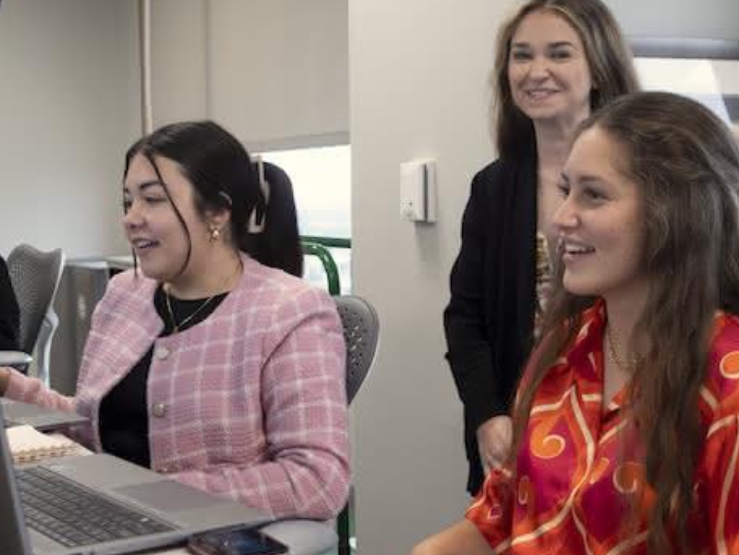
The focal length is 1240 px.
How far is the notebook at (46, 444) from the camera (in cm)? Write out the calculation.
Endpoints: (12, 459), (86, 449)
True size ≈ 8.8 cm
Size in pixels = √((86 - 12)² + (459 - 449)²) = 75 px
Depth = focal length · true size / size in pixels = 1240 · 8.8 / 75 = 145.5 cm
